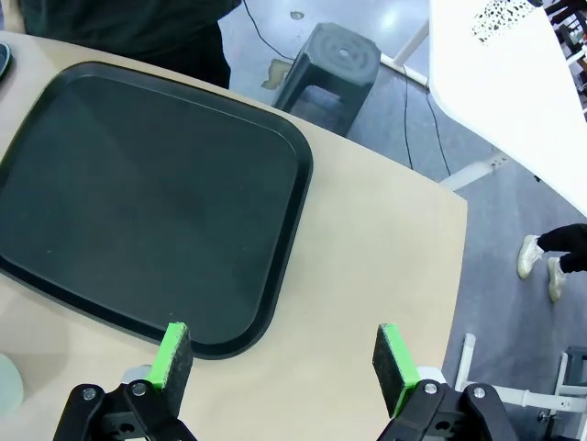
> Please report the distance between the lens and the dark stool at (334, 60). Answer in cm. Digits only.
101.8
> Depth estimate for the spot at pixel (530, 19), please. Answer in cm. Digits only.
73.8
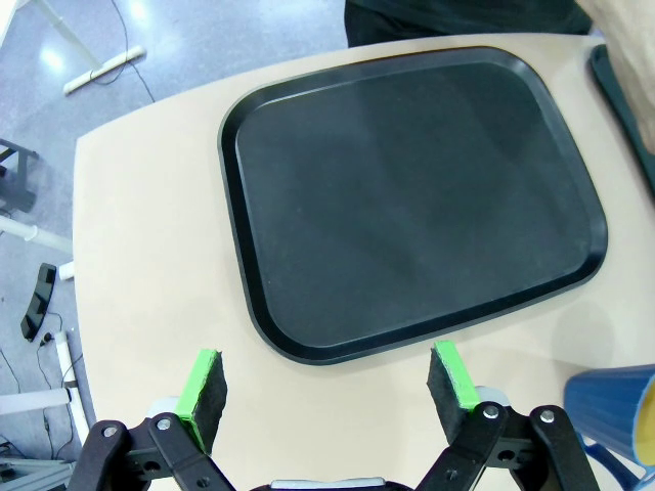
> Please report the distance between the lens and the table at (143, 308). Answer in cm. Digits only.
31.3
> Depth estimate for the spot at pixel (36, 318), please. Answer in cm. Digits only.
117.7
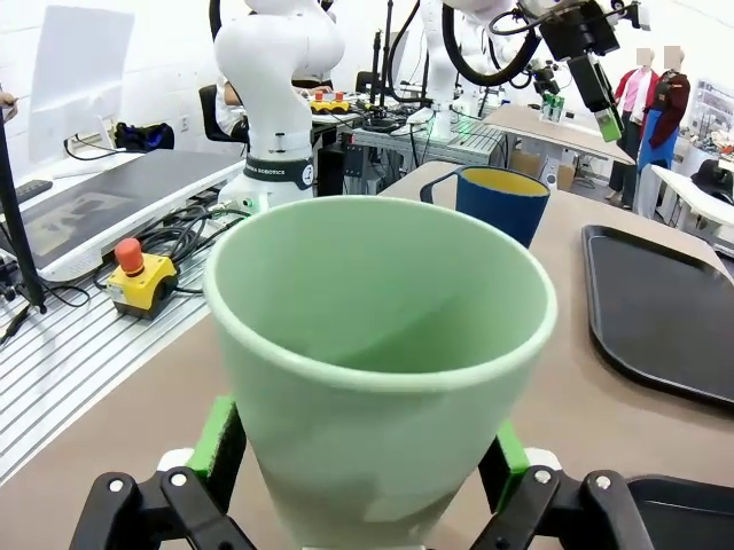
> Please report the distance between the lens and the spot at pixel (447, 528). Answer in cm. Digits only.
19.4
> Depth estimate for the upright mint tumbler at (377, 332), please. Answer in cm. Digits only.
13.9
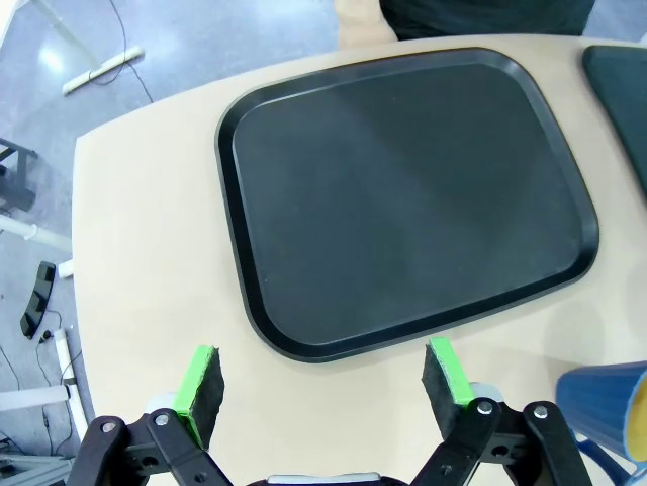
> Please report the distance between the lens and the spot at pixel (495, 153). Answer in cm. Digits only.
32.2
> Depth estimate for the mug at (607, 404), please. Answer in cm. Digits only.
18.9
